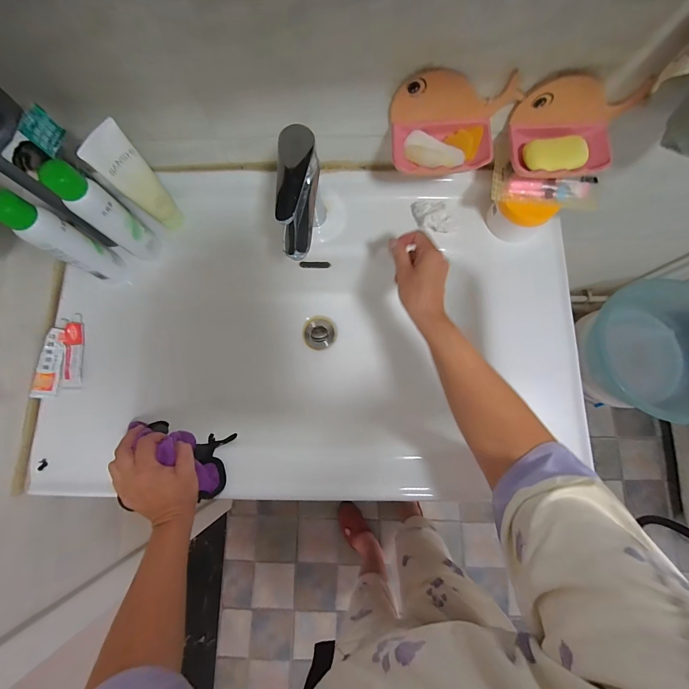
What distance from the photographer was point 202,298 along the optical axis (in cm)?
54.4

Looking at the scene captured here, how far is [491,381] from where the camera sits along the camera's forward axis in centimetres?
34.4

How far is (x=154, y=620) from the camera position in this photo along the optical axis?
303 millimetres

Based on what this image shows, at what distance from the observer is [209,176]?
490 mm

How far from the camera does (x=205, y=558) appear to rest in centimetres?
107.0

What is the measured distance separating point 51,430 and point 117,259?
26.5 cm

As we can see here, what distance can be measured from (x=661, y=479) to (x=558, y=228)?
1.16 metres

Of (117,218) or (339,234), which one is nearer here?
(117,218)

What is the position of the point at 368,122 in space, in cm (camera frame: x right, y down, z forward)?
(3.3, -31.4, 44.3)

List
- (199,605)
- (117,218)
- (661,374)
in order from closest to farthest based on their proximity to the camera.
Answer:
(117,218) < (661,374) < (199,605)

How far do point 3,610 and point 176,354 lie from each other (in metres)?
0.39

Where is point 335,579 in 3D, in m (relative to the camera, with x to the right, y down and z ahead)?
(-0.030, 0.806, 1.080)

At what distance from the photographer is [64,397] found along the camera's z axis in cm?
45.7

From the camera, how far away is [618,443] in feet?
3.75

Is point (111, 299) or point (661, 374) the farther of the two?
point (661, 374)

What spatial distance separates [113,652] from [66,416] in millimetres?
312

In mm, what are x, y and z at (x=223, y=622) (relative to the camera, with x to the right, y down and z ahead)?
(-398, 916, 1035)

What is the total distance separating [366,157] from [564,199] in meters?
0.29

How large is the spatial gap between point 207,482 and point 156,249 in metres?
0.37

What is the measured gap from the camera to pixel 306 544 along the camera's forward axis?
3.607 feet

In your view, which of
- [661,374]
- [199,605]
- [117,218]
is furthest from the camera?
[199,605]

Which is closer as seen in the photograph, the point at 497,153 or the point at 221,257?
the point at 497,153

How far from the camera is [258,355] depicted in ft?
1.90
